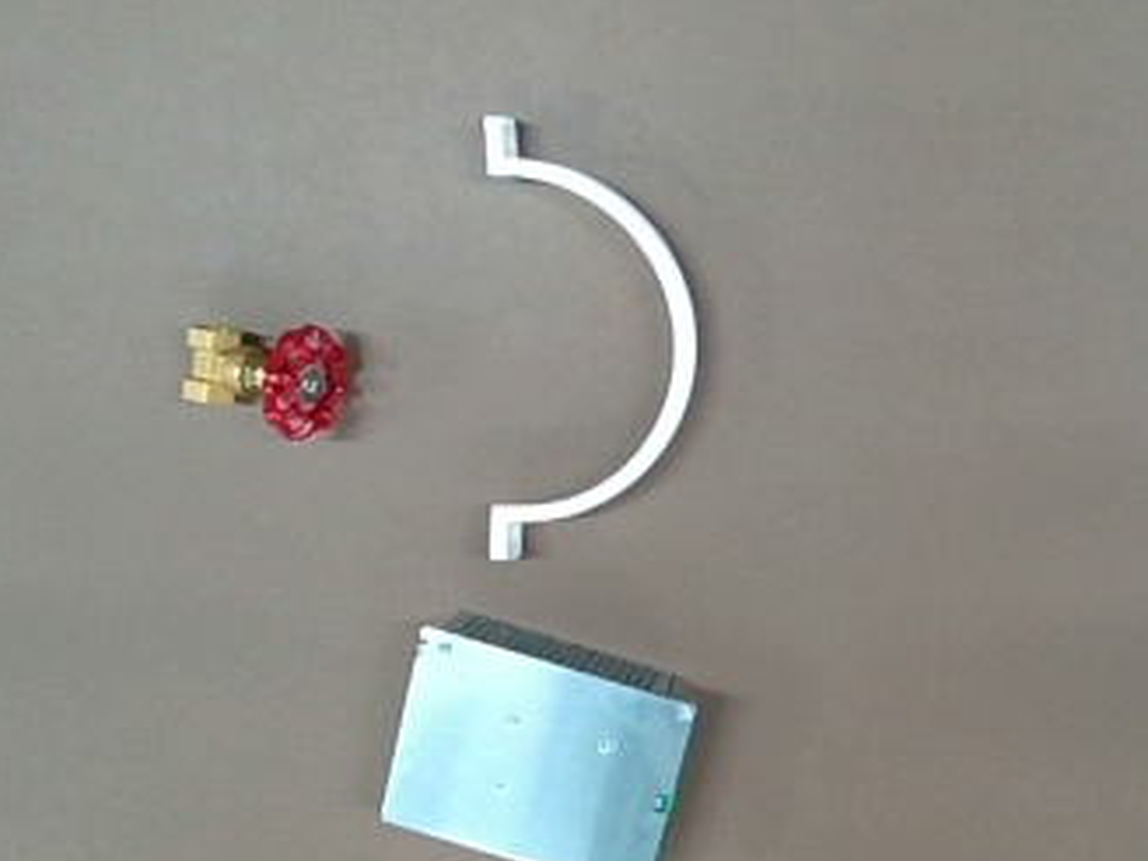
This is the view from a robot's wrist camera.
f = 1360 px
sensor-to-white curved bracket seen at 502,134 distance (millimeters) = 592
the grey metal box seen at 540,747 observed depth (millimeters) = 619
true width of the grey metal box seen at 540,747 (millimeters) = 130
